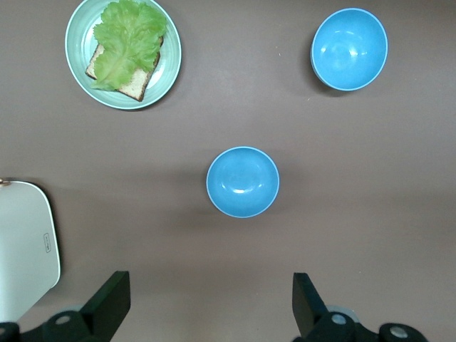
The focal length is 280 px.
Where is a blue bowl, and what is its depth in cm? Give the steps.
Location: (349, 51)
Edges: (311, 49), (387, 49)
Size in the image = 387 - 311 = 76 px
Physical size ≈ 13.1 cm
Depth = focal length × physical size / size in the image = 280 × 13.1 / 76 = 48.3 cm
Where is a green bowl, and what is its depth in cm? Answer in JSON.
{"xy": [81, 43], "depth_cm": 48.2}
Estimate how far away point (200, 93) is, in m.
0.519
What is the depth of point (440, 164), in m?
0.568
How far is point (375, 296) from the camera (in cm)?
62.4
